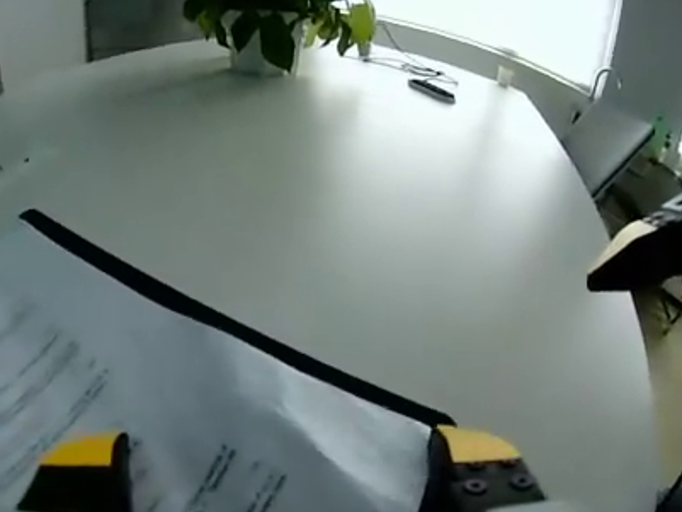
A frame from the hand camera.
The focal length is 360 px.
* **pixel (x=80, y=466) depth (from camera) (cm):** 6.3
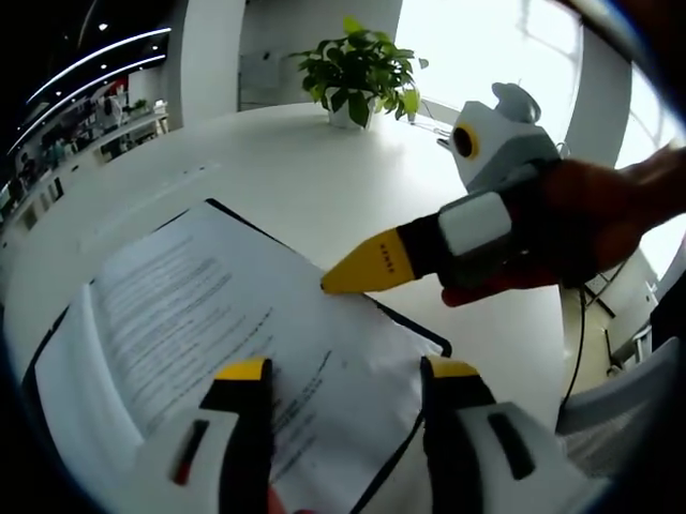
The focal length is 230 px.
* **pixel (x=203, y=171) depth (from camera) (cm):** 31.4
